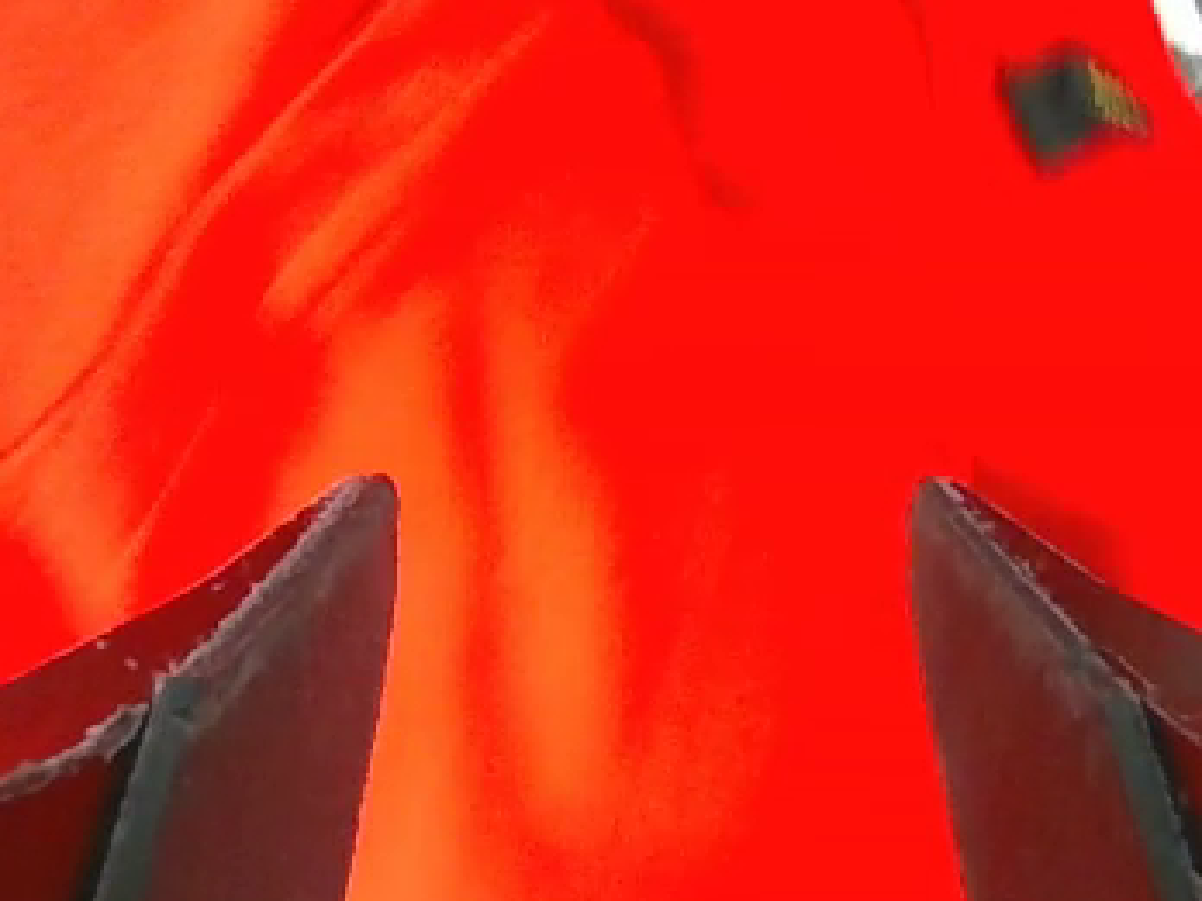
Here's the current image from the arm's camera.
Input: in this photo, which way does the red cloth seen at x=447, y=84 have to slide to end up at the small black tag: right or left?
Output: right
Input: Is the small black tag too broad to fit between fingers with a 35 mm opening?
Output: nope
